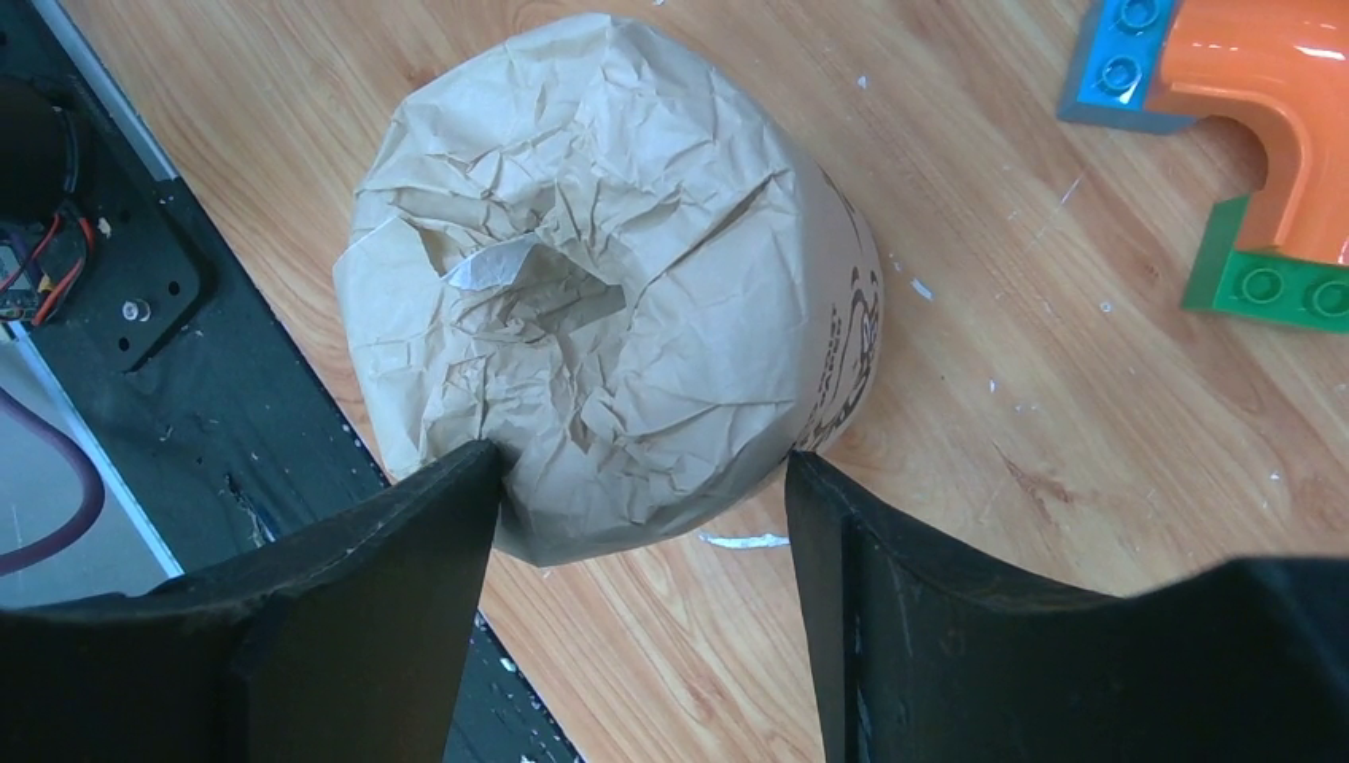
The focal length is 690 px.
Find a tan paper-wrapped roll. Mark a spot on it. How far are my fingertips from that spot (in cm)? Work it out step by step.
Where the fingertips would meet: at (640, 460), depth ≈ 14.9 cm
Tan paper-wrapped roll: at (606, 274), depth ≈ 12.0 cm
Ahead = object depth - fingertip depth = 12.0 - 14.9 = -2.9 cm
Right of the fingertips ≈ -0.5 cm
Down from the fingertips ≈ -3.6 cm
Total distance = √(ahead² + right² + down²) = √((-2.9)² + (-0.5)² + (-3.6)²) = 4.6 cm
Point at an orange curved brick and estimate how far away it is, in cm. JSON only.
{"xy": [1252, 67], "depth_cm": 16.5}
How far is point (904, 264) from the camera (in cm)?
22.3
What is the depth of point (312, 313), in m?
0.286
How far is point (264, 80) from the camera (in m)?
0.280
